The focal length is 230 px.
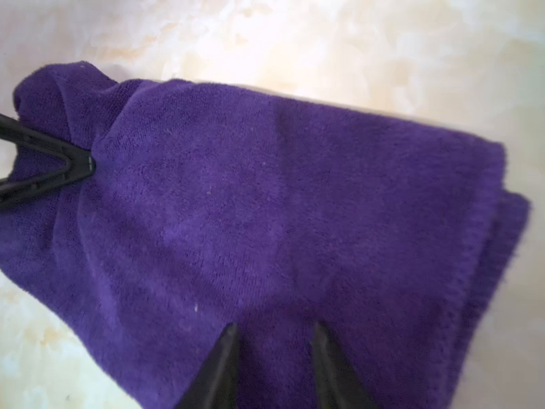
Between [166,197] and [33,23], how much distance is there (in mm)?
274

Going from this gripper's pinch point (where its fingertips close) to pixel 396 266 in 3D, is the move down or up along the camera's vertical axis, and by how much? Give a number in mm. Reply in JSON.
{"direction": "up", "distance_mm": 28}

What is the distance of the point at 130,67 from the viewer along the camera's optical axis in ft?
0.576

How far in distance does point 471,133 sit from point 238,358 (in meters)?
0.132

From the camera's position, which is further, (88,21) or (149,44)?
(88,21)

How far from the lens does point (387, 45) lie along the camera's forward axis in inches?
4.54

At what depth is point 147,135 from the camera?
0.135m

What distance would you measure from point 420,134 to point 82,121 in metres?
0.199

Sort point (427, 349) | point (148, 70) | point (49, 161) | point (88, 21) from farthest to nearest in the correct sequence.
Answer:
point (88, 21) > point (148, 70) > point (49, 161) > point (427, 349)

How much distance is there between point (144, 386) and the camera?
11.4 centimetres

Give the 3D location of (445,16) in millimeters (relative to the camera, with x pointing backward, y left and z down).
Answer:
(-109, -83, -84)

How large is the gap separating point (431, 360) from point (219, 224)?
0.100 metres

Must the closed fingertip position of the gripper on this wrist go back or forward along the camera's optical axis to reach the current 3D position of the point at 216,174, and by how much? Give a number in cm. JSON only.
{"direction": "forward", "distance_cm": 2.6}

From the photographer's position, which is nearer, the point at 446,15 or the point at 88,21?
the point at 446,15

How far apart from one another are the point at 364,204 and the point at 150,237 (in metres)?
0.112

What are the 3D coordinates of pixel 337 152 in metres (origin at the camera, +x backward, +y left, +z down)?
(-0.105, -0.030, -0.022)

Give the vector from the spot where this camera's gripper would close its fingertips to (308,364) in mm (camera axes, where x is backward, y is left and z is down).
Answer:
(-1, -15, 11)

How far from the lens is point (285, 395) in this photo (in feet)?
0.310

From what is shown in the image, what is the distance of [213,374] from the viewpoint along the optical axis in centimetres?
6.7

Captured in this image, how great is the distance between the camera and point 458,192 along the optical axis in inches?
3.49

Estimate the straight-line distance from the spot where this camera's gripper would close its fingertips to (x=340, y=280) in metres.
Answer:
0.036

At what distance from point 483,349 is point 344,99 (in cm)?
11.4

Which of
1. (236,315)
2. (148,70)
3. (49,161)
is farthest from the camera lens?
(148,70)

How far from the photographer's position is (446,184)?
0.090 m

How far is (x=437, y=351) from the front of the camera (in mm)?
82

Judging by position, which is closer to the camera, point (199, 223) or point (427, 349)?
point (427, 349)

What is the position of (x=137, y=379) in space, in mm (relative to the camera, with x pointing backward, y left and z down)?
(-115, 68, 82)
